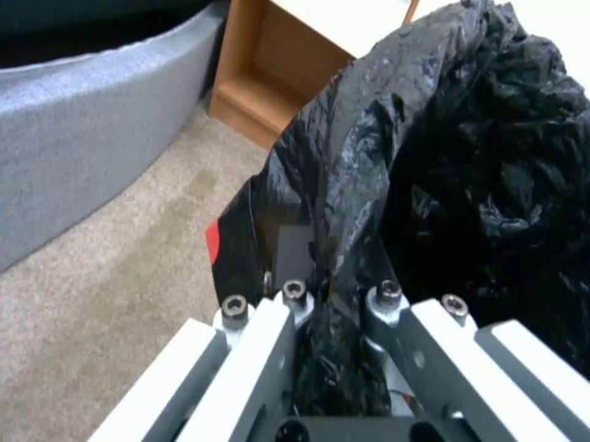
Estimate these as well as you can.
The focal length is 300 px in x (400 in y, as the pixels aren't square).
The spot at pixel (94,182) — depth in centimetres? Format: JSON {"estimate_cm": 45.2}
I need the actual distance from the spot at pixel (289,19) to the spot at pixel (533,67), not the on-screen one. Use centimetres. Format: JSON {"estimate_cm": 92.6}
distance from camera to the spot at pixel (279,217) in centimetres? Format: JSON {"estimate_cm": 14.1}
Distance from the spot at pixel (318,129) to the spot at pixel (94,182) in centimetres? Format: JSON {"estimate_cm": 44.6}
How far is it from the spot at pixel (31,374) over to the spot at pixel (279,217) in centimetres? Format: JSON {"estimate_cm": 36.5}
